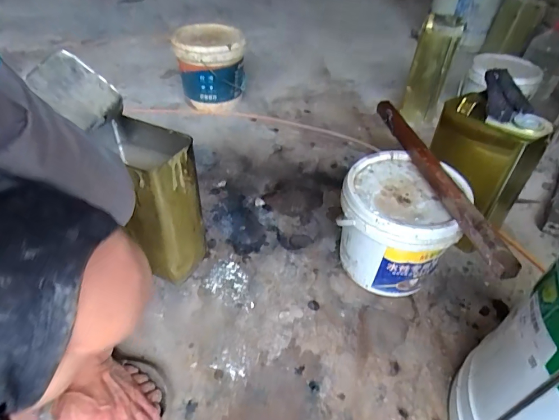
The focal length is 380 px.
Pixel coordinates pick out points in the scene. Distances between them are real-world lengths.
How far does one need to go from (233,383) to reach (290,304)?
16.2cm

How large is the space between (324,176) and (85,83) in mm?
558

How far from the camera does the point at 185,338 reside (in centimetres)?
61.4

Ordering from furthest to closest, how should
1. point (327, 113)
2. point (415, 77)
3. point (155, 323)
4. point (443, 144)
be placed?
point (327, 113) > point (415, 77) > point (443, 144) > point (155, 323)

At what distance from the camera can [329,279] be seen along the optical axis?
70.4 cm

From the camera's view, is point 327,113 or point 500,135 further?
point 327,113

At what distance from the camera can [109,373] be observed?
0.491m

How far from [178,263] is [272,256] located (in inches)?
7.12

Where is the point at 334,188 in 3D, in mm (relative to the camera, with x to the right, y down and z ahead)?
(130, -51, 894)

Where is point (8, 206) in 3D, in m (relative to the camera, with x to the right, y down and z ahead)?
(-0.154, -0.002, 0.215)

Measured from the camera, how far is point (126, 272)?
249 mm

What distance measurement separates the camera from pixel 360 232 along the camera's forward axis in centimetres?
60.2

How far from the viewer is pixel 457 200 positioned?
550 mm

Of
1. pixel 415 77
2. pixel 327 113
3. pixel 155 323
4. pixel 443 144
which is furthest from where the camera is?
pixel 327 113

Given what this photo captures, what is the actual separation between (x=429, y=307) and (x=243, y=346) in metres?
0.328

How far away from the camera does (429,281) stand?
696 millimetres

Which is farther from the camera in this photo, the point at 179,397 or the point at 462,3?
the point at 462,3

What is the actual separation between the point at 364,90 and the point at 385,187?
0.774 m

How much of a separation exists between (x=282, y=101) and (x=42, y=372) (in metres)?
1.077

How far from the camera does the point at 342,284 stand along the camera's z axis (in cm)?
69.9

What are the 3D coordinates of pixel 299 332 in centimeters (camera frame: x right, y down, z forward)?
(3.3, 20.3, 62.4)

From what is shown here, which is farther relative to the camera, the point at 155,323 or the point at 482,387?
the point at 155,323

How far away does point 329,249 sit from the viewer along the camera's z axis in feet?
2.481
